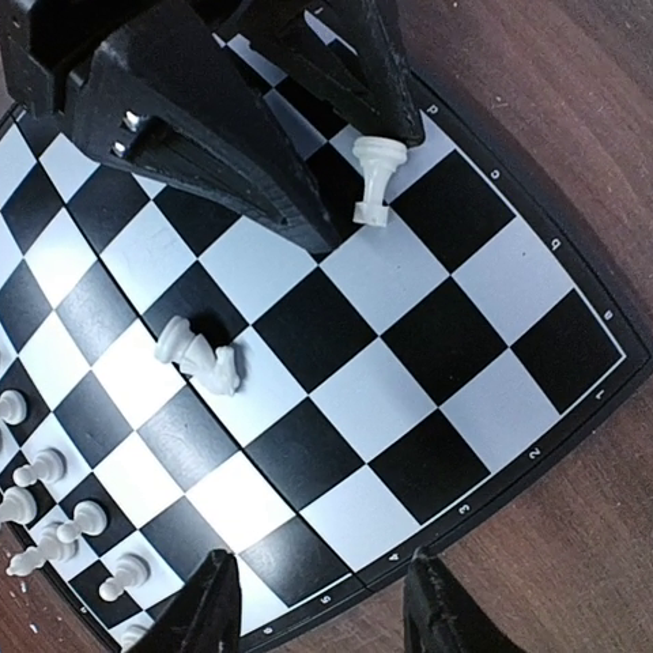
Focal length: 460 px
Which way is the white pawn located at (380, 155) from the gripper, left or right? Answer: Right.
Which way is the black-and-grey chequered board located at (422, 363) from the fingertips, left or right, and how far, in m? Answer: Right by 0.035 metres.
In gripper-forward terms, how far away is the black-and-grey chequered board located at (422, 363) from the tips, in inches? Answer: ~2.8 inches.
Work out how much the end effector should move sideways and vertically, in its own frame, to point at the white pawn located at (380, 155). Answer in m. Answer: Right by 0.019 metres, up by 0.080 metres.
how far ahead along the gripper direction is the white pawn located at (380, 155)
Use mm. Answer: ~85 millimetres.
